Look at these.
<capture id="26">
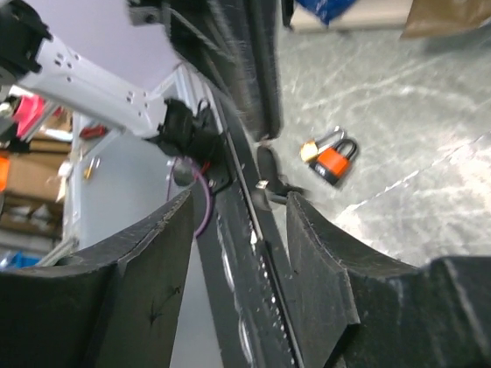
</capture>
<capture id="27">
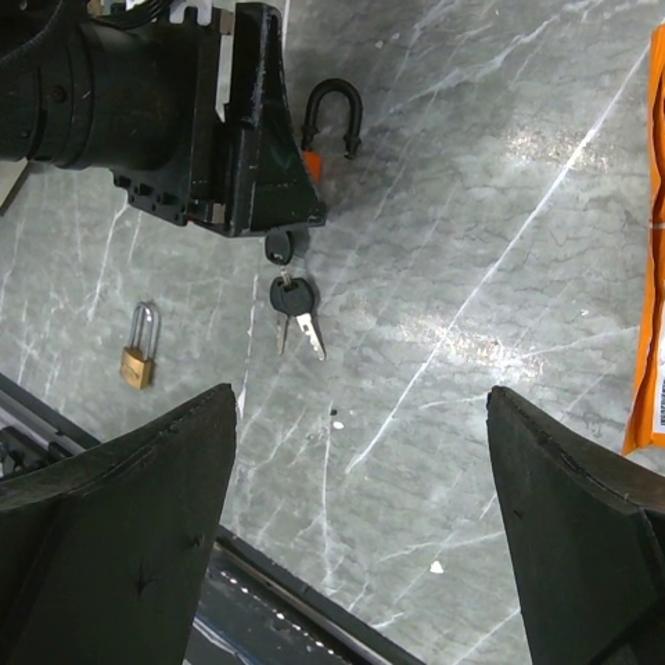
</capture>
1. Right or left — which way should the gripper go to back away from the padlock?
Right
